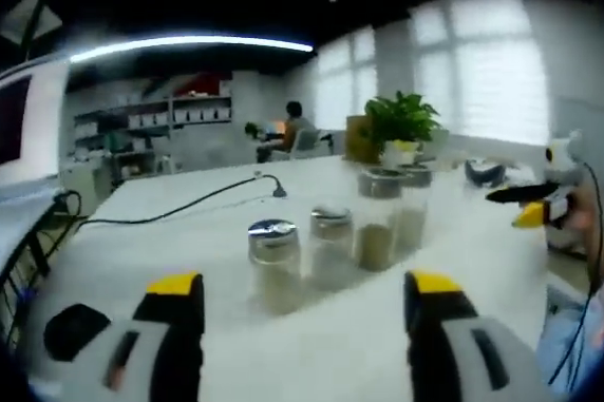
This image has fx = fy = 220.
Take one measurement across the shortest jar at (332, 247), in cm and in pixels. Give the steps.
Real size: about 4.4 cm
Opposite edges: (309, 248), (351, 247)
Size in the image = sqrt((351 - 309)^2 + (248 - 247)^2) = 42 px
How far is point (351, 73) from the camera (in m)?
3.338
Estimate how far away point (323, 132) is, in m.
4.179
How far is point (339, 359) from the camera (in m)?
0.132
